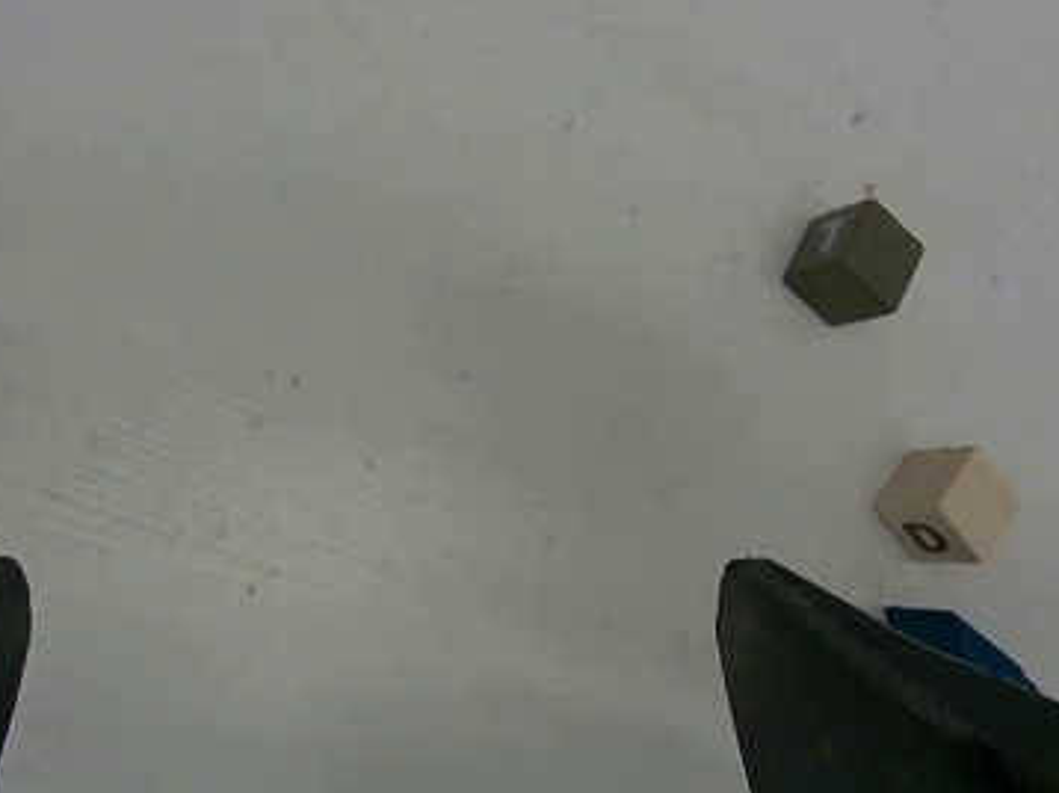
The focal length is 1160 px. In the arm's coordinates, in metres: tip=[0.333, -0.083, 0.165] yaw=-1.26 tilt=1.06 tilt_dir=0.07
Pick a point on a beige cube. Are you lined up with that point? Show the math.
Beige cube: pixel (948, 507)
Going straight down, the gripper lands at: (127, 639)
Gap right in the image ≈ 0.268 m
Gap up in the image ≈ 0.045 m
Image right, in the arm's axes = (cos(yaw), sin(yaw)) = (cos(-1.26), sin(-1.26)) = (0.306, -0.952)
Image up, in the arm's axes = (-sin(yaw), cos(yaw)) = (0.952, 0.306)
Move = gap right × image right + gap up × image up = 0.268 × (0.306, -0.952) + 0.045 × (0.952, 0.306) = (0.125, -0.241) m
Goal = tip + move = (0.333, -0.083) + (0.125, -0.241) = (0.458, -0.324) m
Distance to move = √(0.125² + (-0.241)²) = 0.271 m
Lined up (within 0.02 m)? 0.271 ≥ 0.02, so no
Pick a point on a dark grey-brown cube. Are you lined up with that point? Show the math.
Dark grey-brown cube: pixel (856, 261)
Going straight down, the gripper lands at: (127, 639)
Gap right in the image ≈ 0.227 m
Gap up in the image ≈ 0.126 m
Image right, in the arm's axes = (cos(yaw), sin(yaw)) = (cos(-1.26), sin(-1.26)) = (0.306, -0.952)
Image up, in the arm's axes = (-sin(yaw), cos(yaw)) = (0.952, 0.306)
Move = gap right × image right + gap up × image up = 0.227 × (0.306, -0.952) + 0.126 × (0.952, 0.306) = (0.189, -0.178) m
Goal = tip + move = (0.333, -0.083) + (0.189, -0.178) = (0.522, -0.261) m
Distance to move = √(0.189² + (-0.178)²) = 0.260 m
Lined up (within 0.02 m)? 0.260 ≥ 0.02, so no
